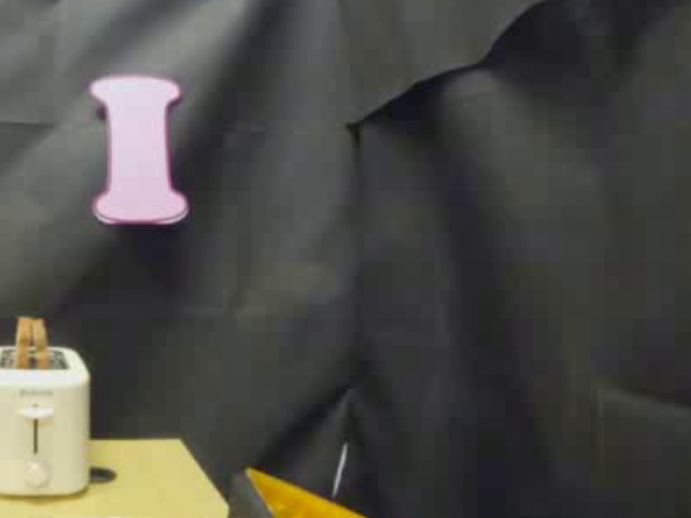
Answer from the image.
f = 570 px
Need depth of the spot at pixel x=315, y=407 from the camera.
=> 1023 mm
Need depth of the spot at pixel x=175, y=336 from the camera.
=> 899 mm
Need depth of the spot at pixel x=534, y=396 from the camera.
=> 650 mm
